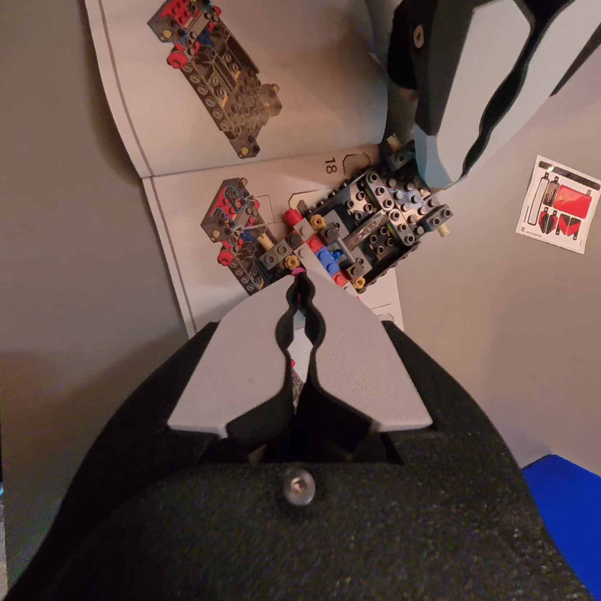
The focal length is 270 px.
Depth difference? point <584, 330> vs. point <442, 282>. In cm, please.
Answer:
3.5 centimetres
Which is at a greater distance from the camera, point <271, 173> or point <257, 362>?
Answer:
point <271, 173>
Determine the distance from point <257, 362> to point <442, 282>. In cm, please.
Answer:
15.2 centimetres
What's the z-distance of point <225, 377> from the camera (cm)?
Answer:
7.6 centimetres
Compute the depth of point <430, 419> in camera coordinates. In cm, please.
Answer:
6.5 centimetres
